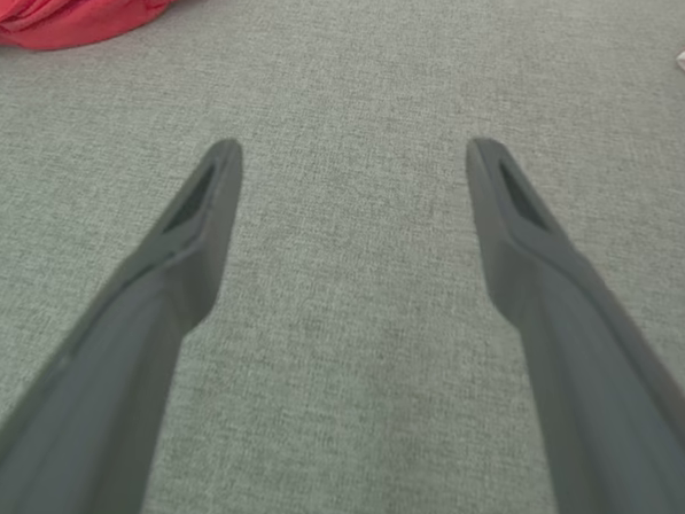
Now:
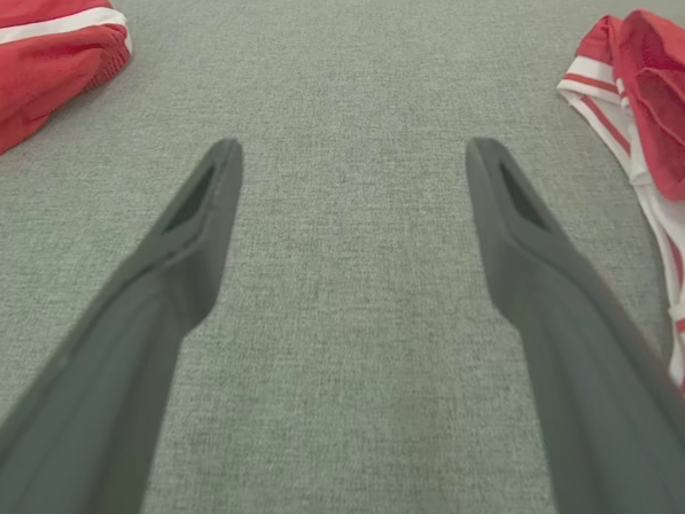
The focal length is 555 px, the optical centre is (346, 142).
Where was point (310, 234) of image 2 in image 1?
[426, 156]
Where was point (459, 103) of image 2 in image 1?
[577, 58]
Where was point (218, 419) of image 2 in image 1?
[332, 310]
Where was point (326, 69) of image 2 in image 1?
[441, 5]
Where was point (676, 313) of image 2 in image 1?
out of view
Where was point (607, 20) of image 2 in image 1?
out of view
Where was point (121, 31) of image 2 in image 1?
out of view
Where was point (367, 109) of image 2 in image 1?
[484, 49]
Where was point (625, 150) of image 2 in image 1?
out of view
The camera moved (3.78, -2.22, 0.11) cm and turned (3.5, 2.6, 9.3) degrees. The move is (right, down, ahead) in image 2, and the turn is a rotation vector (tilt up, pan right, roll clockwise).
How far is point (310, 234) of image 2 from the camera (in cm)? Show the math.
In image 1: (426, 156)
Lens distortion: small
With the camera's turn undone = (426, 156) rotated by (-3.5, -2.6, -9.3) degrees = (405, 179)
Disparity in x = 405 - 310 = 95 px
Pixels from centre = 405 - 346 = 59 px
Depth = (focal length * move right - pixels from centre * move ahead) / disparity = (555 * 3.78 - 59 * 0.11) / 95 = (2097.9 - 6.49) / 95 = 2091.41 / 95 = 22.0 cm
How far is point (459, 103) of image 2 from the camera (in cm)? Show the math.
In image 1: (577, 58)
Lens distortion: small
With the camera's turn undone = (577, 58) rotated by (-3.5, -2.6, -9.3) degrees = (533, 60)
Disparity in x = 533 - 459 = 74 px
Pixels from centre = 533 - 346 = 187 px
Depth = (focal length * move right - pixels from centre * move ahead) / disparity = (555 * 3.78 - 187 * 0.11) / 74 = (2097.9 - 20.57) / 74 = 2077.33 / 74 = 28.1 cm
